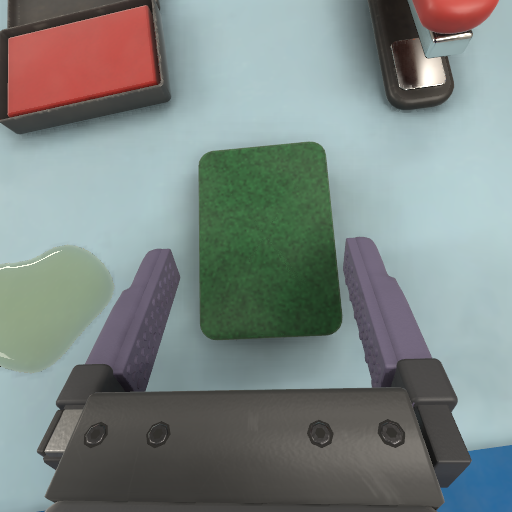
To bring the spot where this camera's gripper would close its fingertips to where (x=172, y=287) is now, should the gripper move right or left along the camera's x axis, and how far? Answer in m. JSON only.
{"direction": "left", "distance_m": 0.034}

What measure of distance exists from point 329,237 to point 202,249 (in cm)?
6.0

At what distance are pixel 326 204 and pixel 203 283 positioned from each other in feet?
0.226

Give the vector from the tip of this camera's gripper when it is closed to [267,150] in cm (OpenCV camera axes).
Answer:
(0.5, -5.4, 2.9)

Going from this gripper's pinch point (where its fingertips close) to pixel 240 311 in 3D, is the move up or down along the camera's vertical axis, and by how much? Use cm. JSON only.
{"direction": "down", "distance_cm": 2.4}

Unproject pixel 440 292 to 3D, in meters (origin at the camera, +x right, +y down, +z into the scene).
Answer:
(0.098, 0.019, 0.168)

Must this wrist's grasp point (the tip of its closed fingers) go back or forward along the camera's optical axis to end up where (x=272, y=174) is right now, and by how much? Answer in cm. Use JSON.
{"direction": "forward", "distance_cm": 2.6}

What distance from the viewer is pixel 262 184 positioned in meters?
0.156

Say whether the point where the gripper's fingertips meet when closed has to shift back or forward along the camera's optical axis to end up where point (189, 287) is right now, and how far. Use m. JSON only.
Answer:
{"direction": "forward", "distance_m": 0.051}

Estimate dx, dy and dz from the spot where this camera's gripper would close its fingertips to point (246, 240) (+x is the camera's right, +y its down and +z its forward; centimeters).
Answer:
(-0.5, -0.8, 2.0)

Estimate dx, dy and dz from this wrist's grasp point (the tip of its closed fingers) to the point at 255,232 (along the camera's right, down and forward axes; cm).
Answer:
(-0.1, -1.2, 2.1)

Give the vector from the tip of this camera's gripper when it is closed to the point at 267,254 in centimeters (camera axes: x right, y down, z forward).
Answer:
(0.5, -0.2, 1.8)

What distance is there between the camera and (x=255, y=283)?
0.146 m

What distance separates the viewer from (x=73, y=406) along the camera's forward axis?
0.078 metres

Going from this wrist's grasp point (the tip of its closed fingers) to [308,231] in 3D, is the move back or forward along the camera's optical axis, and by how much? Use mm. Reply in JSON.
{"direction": "forward", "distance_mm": 18}

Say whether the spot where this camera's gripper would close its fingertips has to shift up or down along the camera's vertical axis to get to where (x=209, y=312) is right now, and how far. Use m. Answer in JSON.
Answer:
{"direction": "down", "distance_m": 0.025}

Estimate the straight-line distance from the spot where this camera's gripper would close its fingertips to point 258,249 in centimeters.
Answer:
1.9

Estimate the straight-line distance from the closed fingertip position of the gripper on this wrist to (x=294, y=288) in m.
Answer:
0.025

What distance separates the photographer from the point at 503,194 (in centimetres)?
17.5

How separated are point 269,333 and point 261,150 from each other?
9.0cm
